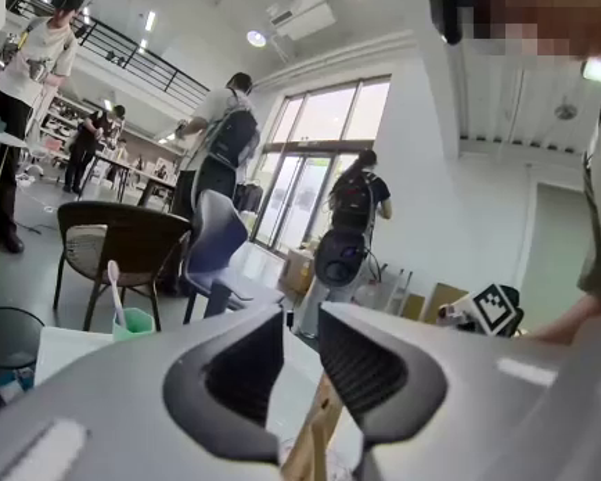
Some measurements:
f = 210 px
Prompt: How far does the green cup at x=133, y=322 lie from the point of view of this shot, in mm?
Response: The depth is 290 millimetres.

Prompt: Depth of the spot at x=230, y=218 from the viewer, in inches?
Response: That's 44.0 inches.

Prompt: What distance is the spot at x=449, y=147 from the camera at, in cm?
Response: Somewhere near 213.4 centimetres.

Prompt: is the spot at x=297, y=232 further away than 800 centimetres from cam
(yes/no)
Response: no

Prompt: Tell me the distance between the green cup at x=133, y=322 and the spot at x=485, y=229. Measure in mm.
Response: It comes to 3036 millimetres.

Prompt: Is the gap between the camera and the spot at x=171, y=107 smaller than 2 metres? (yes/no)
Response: no

